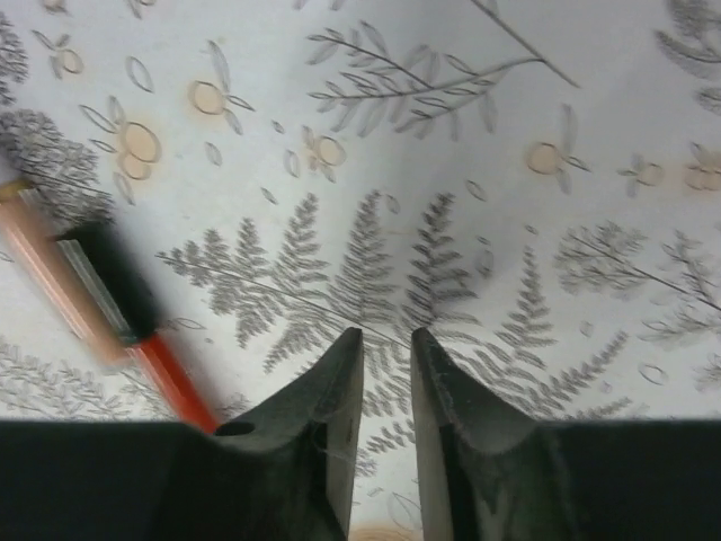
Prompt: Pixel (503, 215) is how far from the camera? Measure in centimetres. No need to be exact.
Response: 13

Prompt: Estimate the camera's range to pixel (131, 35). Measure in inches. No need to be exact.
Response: 5

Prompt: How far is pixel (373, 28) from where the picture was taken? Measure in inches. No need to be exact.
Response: 5

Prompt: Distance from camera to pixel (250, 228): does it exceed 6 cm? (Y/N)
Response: Y

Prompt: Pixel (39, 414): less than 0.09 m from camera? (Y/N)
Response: N

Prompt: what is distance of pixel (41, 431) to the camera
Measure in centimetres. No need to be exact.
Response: 3

